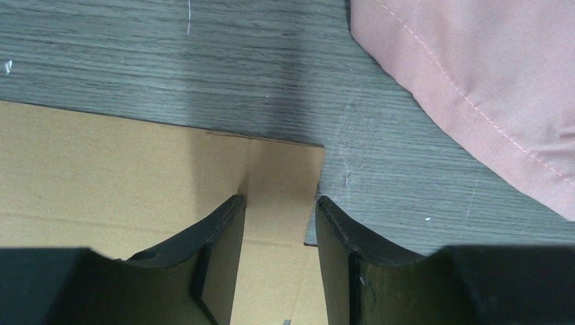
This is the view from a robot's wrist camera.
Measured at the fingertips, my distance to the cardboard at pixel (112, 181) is 8.4 centimeters.
